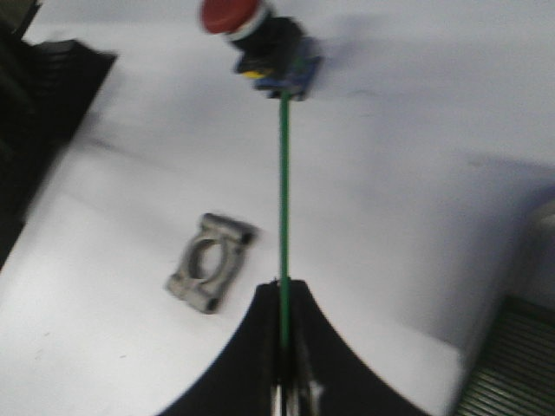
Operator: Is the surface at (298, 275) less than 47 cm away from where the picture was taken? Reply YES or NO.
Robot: YES
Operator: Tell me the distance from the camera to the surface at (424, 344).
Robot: 18.6 cm
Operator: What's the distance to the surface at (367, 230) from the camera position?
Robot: 21.7 cm
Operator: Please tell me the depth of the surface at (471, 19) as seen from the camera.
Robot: 22.9 cm
